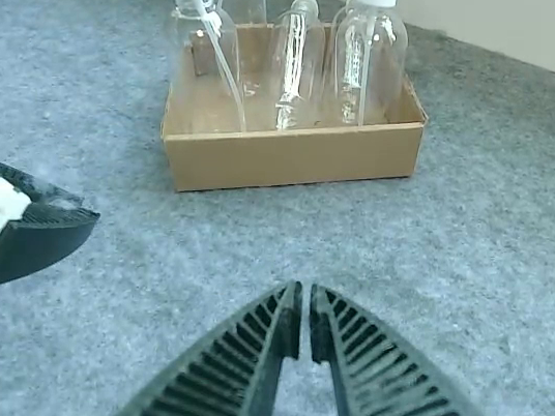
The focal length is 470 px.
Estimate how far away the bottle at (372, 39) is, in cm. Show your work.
Actual size ≈ 4.4 cm
Endpoints: (334, 35), (407, 44)
Size in the image = √((407 − 334)² + (44 − 35)²) = 74 px
Depth = focal length × actual size ÷ size in the image = 470 × 4.4 ÷ 74 = 27.9 cm
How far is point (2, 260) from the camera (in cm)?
14.1
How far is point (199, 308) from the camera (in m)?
0.228
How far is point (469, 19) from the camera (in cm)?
44.9
